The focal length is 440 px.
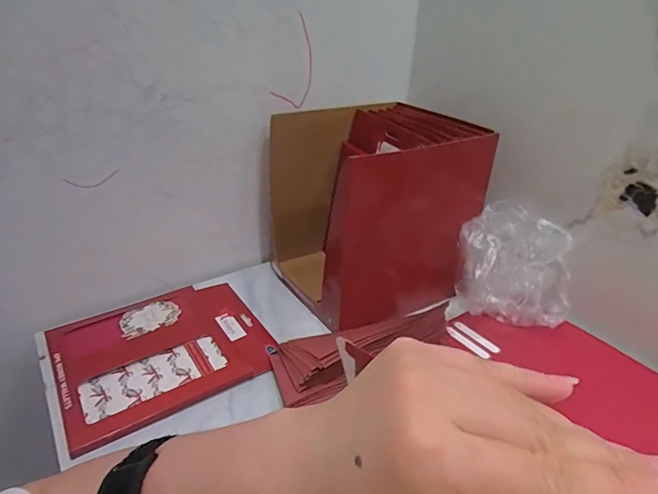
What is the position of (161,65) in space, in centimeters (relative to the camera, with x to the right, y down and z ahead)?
(-19.8, -21.5, 52.3)

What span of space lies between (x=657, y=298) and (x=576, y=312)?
3.49 inches

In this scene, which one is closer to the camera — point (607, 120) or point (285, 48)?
point (607, 120)

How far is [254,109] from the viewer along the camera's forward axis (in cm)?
59.7

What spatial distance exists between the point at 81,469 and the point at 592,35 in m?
0.65

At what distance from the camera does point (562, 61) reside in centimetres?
53.6

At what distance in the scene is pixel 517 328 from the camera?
0.57m

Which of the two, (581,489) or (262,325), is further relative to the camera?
(262,325)

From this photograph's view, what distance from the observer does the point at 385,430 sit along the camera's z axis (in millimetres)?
159

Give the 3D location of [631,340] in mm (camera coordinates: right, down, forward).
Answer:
(367, 113, 537)

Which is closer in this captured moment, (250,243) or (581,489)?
(581,489)

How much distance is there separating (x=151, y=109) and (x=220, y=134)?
9.2 centimetres

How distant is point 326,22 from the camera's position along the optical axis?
651mm

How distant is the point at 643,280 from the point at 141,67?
62.9 cm

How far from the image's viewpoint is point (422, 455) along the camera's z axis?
0.15 m

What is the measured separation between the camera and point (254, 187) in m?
0.64

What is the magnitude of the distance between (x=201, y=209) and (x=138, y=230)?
0.288ft

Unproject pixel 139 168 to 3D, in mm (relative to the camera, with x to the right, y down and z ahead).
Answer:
(-240, -100, 560)

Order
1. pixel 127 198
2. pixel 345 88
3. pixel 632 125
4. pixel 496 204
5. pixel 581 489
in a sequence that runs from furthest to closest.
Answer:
pixel 345 88 → pixel 496 204 → pixel 127 198 → pixel 632 125 → pixel 581 489

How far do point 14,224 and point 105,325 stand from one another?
155mm

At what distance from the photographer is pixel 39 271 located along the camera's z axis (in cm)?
54.6

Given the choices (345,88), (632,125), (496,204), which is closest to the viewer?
(632,125)

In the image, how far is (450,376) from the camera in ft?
0.61
